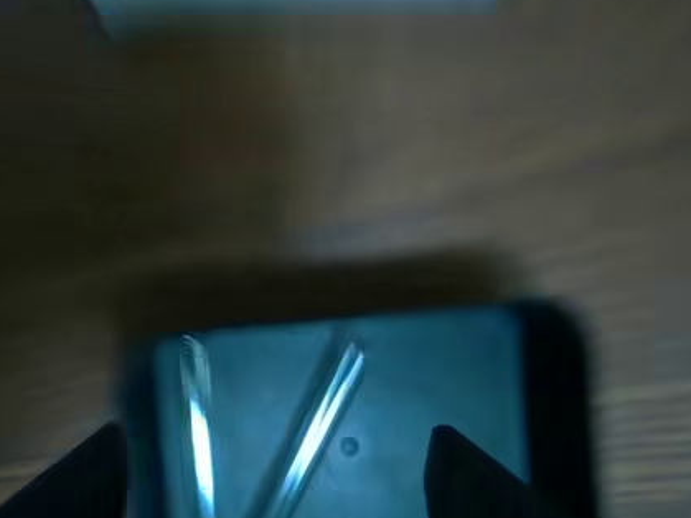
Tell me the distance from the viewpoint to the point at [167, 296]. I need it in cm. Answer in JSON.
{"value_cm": 24.0}
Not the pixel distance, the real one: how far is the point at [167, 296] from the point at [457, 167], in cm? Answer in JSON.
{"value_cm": 15.4}
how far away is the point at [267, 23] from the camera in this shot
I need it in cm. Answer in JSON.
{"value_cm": 25.5}
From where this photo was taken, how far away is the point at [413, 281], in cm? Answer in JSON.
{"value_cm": 26.4}
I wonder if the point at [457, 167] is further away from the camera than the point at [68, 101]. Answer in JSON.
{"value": true}
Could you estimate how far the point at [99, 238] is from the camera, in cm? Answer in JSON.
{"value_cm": 23.6}
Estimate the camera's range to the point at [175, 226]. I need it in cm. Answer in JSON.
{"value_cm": 24.3}
